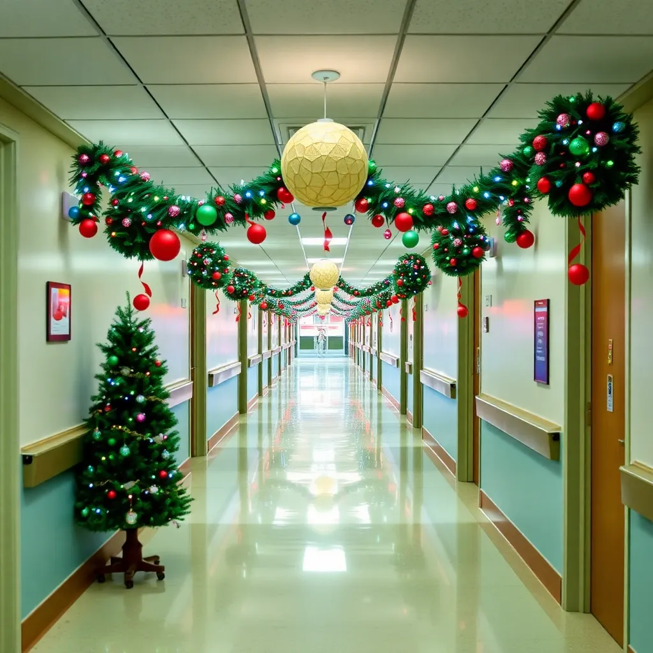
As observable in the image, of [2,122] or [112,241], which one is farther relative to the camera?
[112,241]

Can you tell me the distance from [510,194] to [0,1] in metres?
2.55

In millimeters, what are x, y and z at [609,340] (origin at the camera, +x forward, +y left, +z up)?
(3525, -1592, -81)

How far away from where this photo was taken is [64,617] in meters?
3.67

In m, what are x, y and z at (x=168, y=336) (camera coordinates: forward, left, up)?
(6.95, 1.76, -0.11)

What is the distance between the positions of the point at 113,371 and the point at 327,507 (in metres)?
2.71

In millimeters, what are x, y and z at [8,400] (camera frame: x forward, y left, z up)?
(3207, 1625, -376)

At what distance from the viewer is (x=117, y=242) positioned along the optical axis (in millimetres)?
3797

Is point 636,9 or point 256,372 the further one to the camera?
point 256,372

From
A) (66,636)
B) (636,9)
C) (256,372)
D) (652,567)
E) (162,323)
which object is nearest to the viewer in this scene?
(636,9)

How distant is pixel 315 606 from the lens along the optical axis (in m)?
3.82

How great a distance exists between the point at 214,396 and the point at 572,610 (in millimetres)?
6643

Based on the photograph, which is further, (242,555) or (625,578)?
(242,555)

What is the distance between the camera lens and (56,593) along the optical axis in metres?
3.68

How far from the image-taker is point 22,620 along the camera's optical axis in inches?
129

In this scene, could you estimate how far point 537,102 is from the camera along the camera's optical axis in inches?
132

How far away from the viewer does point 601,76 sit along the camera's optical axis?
9.64 feet

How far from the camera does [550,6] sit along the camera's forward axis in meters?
2.30

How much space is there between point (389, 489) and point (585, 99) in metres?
4.95

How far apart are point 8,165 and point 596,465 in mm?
3647

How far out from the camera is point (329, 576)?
4.29 m

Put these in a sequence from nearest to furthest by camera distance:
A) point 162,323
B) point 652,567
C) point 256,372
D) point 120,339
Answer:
point 652,567
point 120,339
point 162,323
point 256,372

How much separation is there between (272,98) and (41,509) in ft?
8.62
